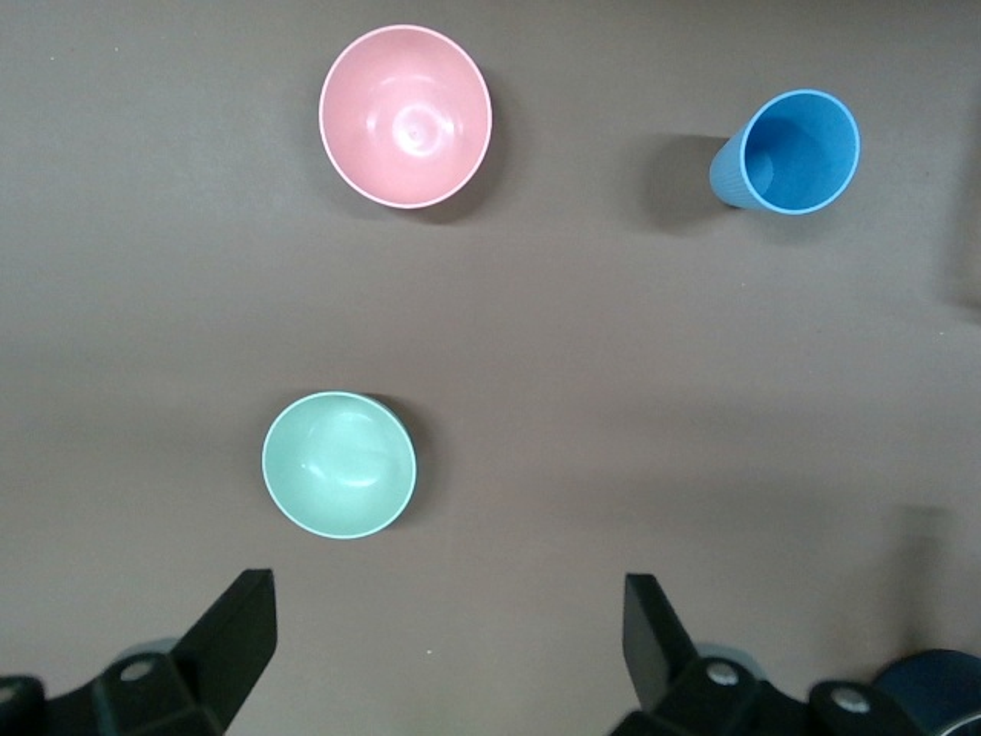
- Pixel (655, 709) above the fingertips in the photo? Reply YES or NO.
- NO
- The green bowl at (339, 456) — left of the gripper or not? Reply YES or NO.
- YES
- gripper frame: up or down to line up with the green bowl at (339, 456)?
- down
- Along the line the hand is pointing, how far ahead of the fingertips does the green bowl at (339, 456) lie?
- 39.5 cm
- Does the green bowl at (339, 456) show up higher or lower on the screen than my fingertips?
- higher
